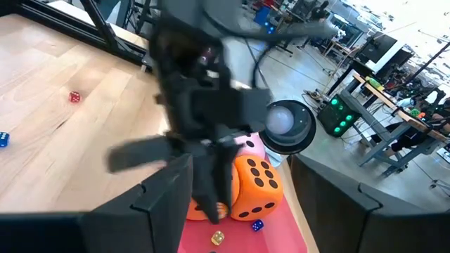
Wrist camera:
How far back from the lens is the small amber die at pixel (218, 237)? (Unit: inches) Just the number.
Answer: 12.9
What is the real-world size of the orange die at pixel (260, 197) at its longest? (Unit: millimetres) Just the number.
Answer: 97
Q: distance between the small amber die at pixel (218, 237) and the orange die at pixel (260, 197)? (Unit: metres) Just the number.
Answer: 0.084
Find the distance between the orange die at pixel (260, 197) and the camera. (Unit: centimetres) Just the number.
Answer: 33.6
